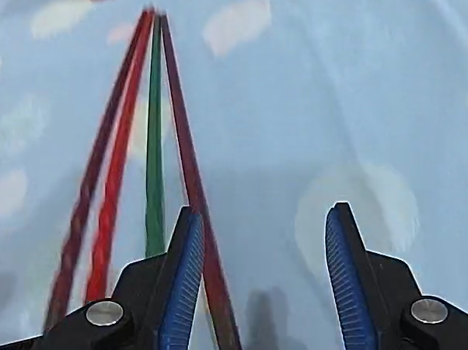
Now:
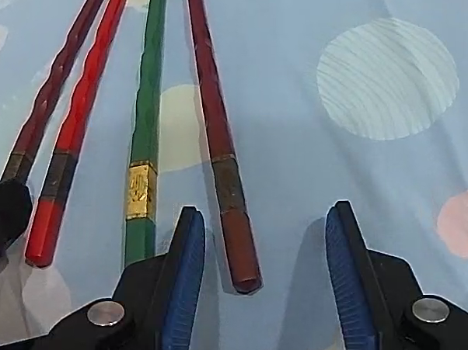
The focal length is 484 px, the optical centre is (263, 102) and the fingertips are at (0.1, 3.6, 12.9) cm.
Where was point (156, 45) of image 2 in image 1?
[157, 198]
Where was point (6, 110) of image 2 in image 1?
[38, 262]
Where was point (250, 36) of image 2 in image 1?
[237, 188]
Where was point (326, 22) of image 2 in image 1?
[306, 175]
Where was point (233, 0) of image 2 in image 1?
[221, 150]
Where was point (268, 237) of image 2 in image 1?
out of view
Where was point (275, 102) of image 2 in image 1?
[264, 262]
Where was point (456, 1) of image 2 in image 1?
[420, 135]
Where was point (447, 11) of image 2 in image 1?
[412, 148]
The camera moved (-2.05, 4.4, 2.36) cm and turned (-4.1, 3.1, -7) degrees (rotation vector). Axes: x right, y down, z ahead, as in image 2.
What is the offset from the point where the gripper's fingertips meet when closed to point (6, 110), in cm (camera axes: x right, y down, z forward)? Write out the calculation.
In image 1: (38, 262)
Lens distortion: too large to triangulate
Depth ~ 17.9 cm
Right of the camera ~ -10.6 cm
Down from the camera ~ 0.3 cm
From the fingertips = (right, down, depth) - fingertips = (-10.6, 0.3, 17.9) - (0.1, 3.6, 12.9) = (-10.7, -3.3, 5.0) cm
Between the fingers? no
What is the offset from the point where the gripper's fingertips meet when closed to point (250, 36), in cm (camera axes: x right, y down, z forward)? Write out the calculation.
In image 1: (237, 188)
Lens distortion: small
Without the rotation = (237, 188) rotated by (4.1, -3.1, 7) degrees = (203, 148)
Shift in y = 148 - 36 = 112 px
Pixels from centre = 148 - 102 = 46 px
Depth = (focal length * move down - pixels from centre * move ahead) / shift = (484 * 4.4 - 46 * 2.36) / 112 = (2129.6 - 108.56) / 112 = 2021.04 / 112 = 18.0 cm
Right of the camera = (x - centre x) * depth / focal length = (250 - 263) * 18.0 / 484 = -0.5 cm
Down from the camera = (y - centre y) * depth / focal length = (36 - 102) * 18.0 / 484 = -2.5 cm
From the fingertips = (right, down, depth) - fingertips = (-0.5, -2.5, 18.0) - (0.1, 3.6, 12.9) = (-0.6, -6.1, 5.1) cm
Between the fingers? no
